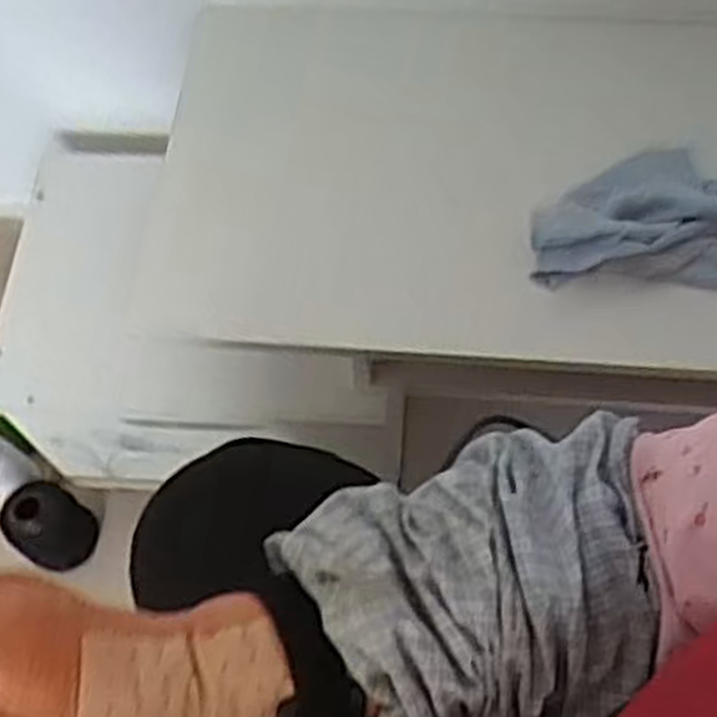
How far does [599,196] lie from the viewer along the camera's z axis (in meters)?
0.691

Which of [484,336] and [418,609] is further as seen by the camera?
[484,336]

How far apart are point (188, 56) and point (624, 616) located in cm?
67.9

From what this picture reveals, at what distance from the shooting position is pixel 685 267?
660 millimetres

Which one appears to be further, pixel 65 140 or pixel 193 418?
pixel 65 140

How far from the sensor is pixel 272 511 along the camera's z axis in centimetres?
59.3

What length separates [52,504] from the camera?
3.173 ft

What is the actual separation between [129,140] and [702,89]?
532 mm

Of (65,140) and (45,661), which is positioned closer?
(45,661)

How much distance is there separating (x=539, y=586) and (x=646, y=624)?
0.042 meters

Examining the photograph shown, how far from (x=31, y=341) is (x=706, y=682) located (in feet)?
2.334

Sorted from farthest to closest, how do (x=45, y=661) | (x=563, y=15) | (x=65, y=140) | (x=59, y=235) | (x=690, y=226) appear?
(x=65, y=140) > (x=59, y=235) > (x=563, y=15) > (x=690, y=226) > (x=45, y=661)

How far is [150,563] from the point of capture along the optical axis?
0.560 m

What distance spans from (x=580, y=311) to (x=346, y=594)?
1.210 feet

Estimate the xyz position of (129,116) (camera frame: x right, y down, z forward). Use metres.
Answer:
(-0.222, -0.233, 0.999)

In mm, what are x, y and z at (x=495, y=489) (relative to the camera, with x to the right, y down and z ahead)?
(53, 51, 384)

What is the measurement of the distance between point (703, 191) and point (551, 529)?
39.7 cm

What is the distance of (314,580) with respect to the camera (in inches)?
14.52

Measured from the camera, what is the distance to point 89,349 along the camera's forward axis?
0.868 meters

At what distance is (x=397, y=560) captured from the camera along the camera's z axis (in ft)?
1.202

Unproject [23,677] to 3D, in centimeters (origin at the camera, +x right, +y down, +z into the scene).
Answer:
(-10.8, 10.3, 32.1)

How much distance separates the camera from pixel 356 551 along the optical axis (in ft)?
1.208

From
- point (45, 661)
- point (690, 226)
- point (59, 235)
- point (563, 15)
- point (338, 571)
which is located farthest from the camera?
point (59, 235)
